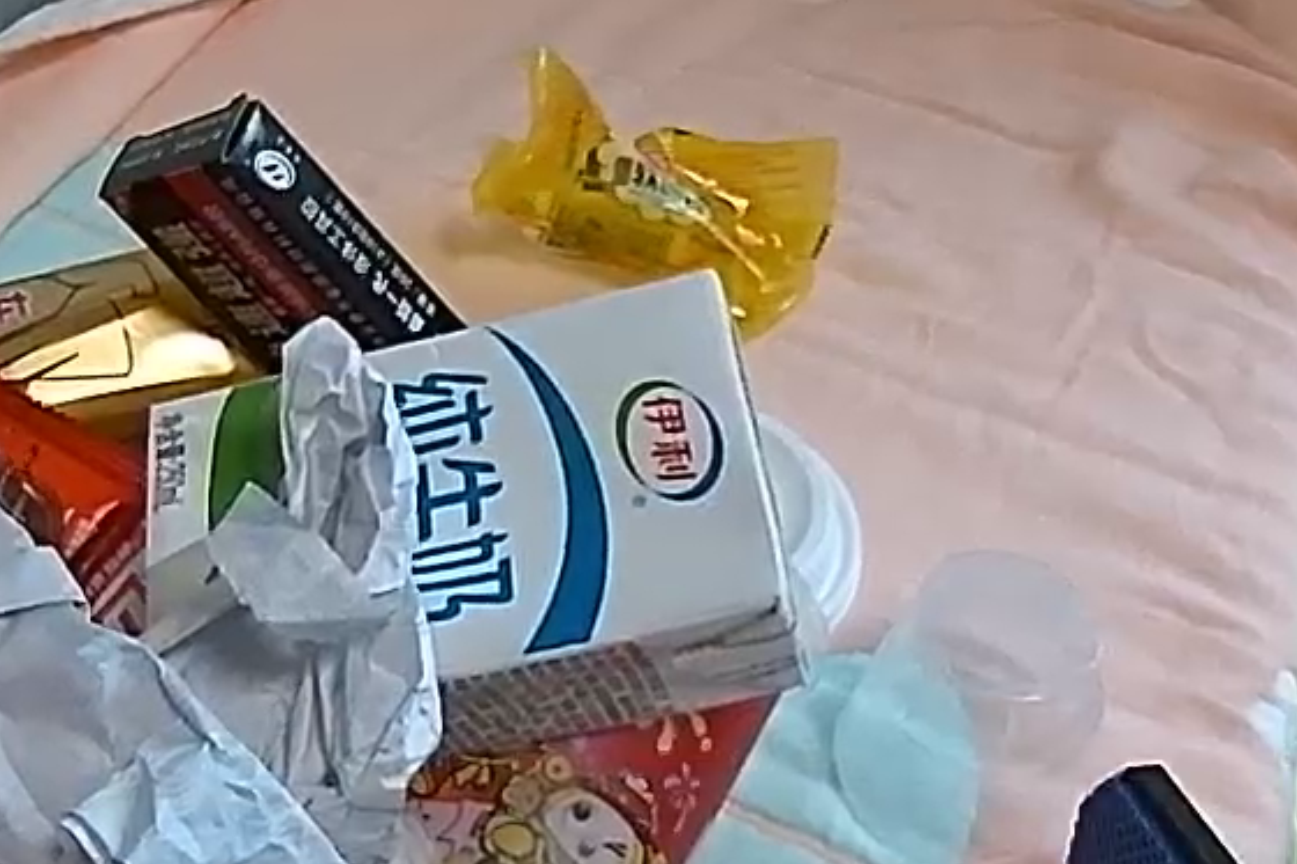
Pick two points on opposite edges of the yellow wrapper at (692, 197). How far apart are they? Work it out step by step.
True span ≈ 10.2 cm
Edge pixels: (524, 122), (820, 255)
Apparent span = √((820 − 524)² + (255 − 122)²) = 325 px
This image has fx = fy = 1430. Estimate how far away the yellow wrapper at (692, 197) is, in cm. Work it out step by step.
Distance from the camera = focal length × true span / apparent span = 1430 × 10.2 / 325 = 44.9 cm
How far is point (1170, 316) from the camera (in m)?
0.44
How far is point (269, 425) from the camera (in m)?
0.25
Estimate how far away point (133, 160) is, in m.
0.32
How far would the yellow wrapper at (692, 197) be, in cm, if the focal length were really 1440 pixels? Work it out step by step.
Distance from the camera = focal length × true span / apparent span = 1440 × 10.2 / 325 = 45.2 cm
